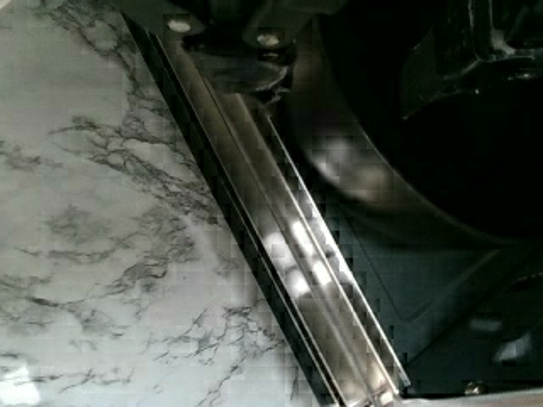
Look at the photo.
the spot at (x=189, y=90) depth value (centimetres)	22.7
the spot at (x=2, y=78) depth value (centimetres)	22.3
the spot at (x=82, y=107) depth value (centimetres)	23.8
the spot at (x=521, y=287) depth value (centimetres)	27.7
the spot at (x=245, y=178) depth value (centimetres)	22.9
the spot at (x=60, y=92) depth value (centimetres)	23.5
the spot at (x=233, y=319) observed depth (centimetres)	24.6
